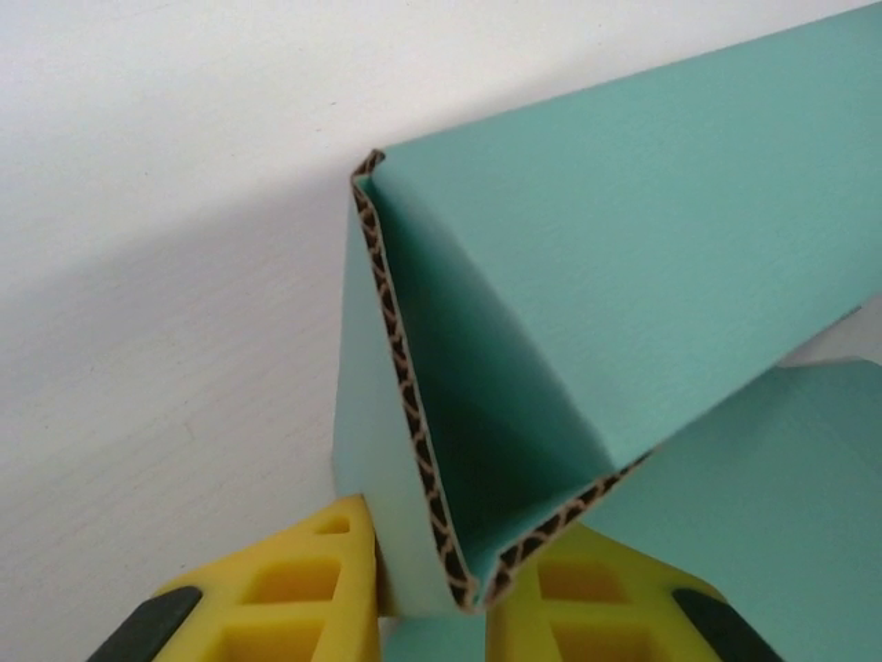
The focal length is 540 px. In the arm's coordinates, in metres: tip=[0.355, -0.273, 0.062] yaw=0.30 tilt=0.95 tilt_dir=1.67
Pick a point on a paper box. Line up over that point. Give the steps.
Paper box: pixel (576, 268)
Going straight down, the gripper lands at: (447, 531)
Error right in the picture ≈ 0.004 m
Error up in the picture ≈ 0.025 m
Picture right, in the arm's axes = (cos(yaw), sin(yaw)) = (cos(0.30), sin(0.30)) = (0.955, 0.296)
Picture up, in the arm's axes = (-sin(yaw), cos(yaw)) = (-0.296, 0.955)
Move = error right · picture right + error up · picture up = 0.004 · (0.955, 0.296) + 0.025 · (-0.296, 0.955) = (-0.004, 0.025) m
Goal = tip + move = (0.355, -0.273) + (-0.004, 0.025) = (0.351, -0.248) m
Distance to move = √((-0.004)² + 0.025²) = 0.025 m
Lined up to begin with (within 0.02 m)? 0.025 ≥ 0.02, so no
